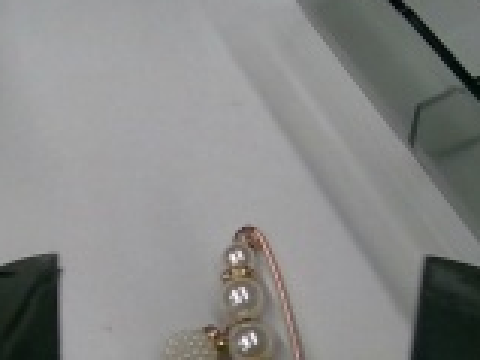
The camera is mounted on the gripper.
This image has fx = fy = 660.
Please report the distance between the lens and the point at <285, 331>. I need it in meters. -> 0.145 meters.
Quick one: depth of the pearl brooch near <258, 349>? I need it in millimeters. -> 138 millimeters.
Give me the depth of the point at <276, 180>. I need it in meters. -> 0.166 meters.
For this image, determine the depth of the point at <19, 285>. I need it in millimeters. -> 81 millimeters.
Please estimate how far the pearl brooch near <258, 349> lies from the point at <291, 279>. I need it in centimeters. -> 2.0 centimeters.
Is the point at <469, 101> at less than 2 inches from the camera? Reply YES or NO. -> NO.
